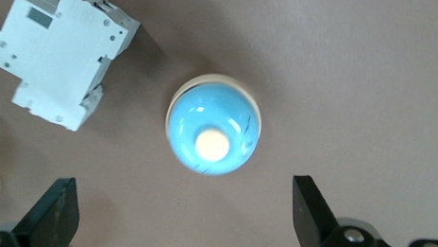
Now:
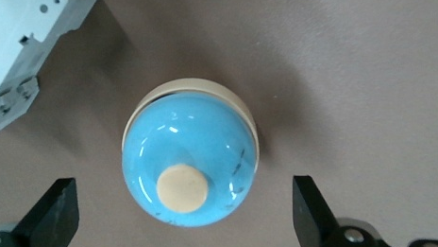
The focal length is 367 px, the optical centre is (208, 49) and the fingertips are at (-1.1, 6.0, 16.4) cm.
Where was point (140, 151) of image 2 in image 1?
[181, 125]
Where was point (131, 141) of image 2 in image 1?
[174, 120]
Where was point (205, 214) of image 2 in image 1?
[228, 161]
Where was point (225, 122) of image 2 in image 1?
[235, 100]
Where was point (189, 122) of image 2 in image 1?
[211, 103]
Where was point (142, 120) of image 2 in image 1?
[179, 105]
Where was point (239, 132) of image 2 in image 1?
[245, 106]
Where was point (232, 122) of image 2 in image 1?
[240, 100]
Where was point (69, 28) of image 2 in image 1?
[124, 48]
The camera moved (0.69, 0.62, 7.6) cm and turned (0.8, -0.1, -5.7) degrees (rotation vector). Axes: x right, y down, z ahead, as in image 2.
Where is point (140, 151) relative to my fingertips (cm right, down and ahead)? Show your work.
Match in image 1: (181, 125)
Lens distortion: small
With the camera's turn undone = (181, 125) rotated by (-0.8, 0.1, 5.7) degrees = (174, 127)
Shift in x = 174 - 140 = 34 px
Pixels from centre = 174 - 208 = -34 px
Depth = (focal length · move right - pixels from centre · move ahead) / shift = (367 · 0.69 - (-34) · 7.6) / 34 = (253.23 - (-258.4)) / 34 = 511.63 / 34 = 15.0 cm
Right of the camera = (x - centre x) · depth / focal length = (140 - 208) · 15.0 / 367 = -2.8 cm
Down from the camera = (y - centre y) · depth / focal length = (151 - 49) · 15.0 / 367 = 4.2 cm
From the fingertips = (right, down, depth) - fingertips = (-2.8, 4.2, 15.0) - (-1.1, 6.0, 16.4) = (-1.7, -1.8, -1.4) cm
Between the fingers? no
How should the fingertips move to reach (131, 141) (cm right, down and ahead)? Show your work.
Match in image 1: (174, 120)
Lens distortion: small
With the camera's turn undone = (174, 120) rotated by (-0.8, 0.1, 5.7) degrees = (167, 122)
Shift in x = 167 - 131 = 36 px
Pixels from centre = 167 - 208 = -41 px
Depth = (focal length · move right - pixels from centre · move ahead) / shift = (367 · 0.69 - (-41) · 7.6) / 36 = (253.23 - (-311.6)) / 36 = 564.83 / 36 = 15.7 cm
Right of the camera = (x - centre x) · depth / focal length = (131 - 208) · 15.7 / 367 = -3.3 cm
Down from the camera = (y - centre y) · depth / focal length = (141 - 49) · 15.7 / 367 = 3.9 cm
From the fingertips = (right, down, depth) - fingertips = (-3.3, 3.9, 15.7) - (-1.1, 6.0, 16.4) = (-2.2, -2.1, -0.7) cm
Between the fingers? no
